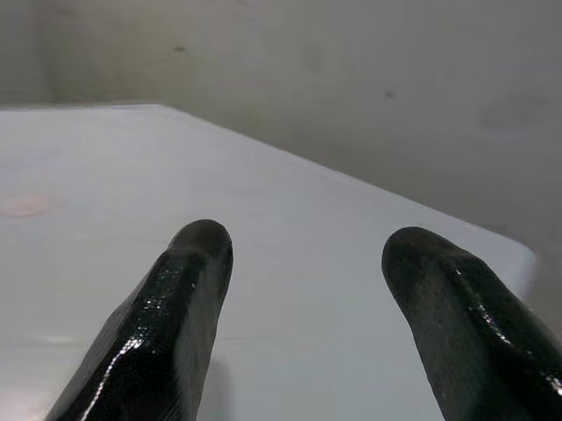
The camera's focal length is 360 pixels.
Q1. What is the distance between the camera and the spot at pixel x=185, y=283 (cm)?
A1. ~6.8 cm

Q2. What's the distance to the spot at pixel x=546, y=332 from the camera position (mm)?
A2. ~61 mm

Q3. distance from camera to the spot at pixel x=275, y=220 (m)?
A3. ~0.362 m

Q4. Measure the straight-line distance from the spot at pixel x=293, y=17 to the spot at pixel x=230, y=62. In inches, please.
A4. ~7.0 in

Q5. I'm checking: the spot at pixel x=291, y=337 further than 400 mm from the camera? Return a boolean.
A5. false

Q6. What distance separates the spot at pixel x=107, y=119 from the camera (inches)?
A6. ~30.5 in

